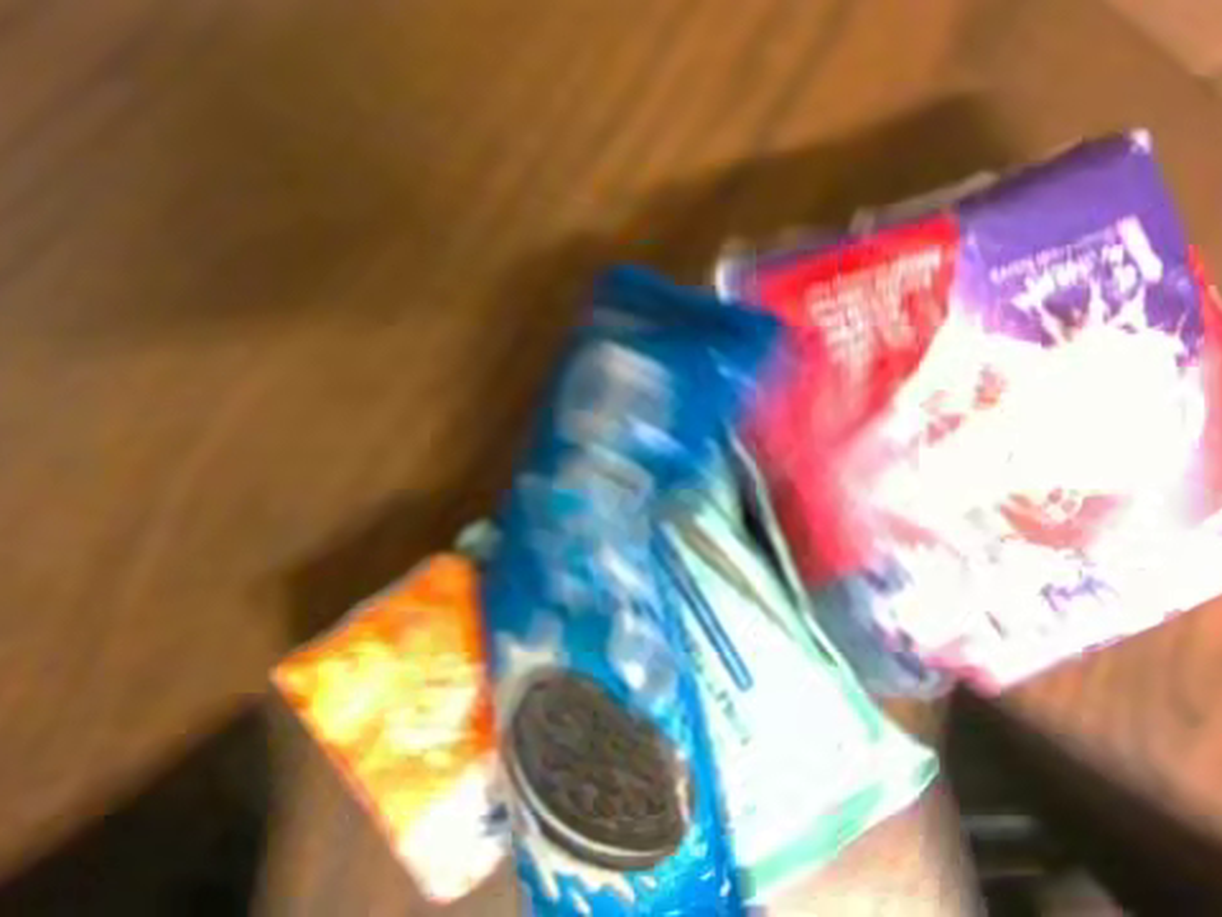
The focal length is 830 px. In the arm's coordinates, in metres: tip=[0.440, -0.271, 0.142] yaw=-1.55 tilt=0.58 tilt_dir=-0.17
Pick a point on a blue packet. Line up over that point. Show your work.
Blue packet: at (596, 691)
Spot straight below the gripper: (535, 664)
Error right in the image ≈ 0.013 m
Error up in the image ≈ -0.006 m
Image right, in the arm's axes = (cos(yaw), sin(yaw)) = (cos(-1.55), sin(-1.55)) = (0.021, -1.000)
Image up, in the arm's axes = (-sin(yaw), cos(yaw)) = (1.000, 0.021)
Move = error right · image right + error up · image up = 0.013 · (0.021, -1.000) + (-0.006) · (1.000, 0.021) = (-0.006, -0.013) m
Target = tip + move = (0.440, -0.271) + (-0.006, -0.013) = (0.434, -0.284) m
Distance to move = √((-0.006)² + (-0.013)²) = 0.014 m
Lined up before the move (within 0.02 m)? 0.014 < 0.02, so yes
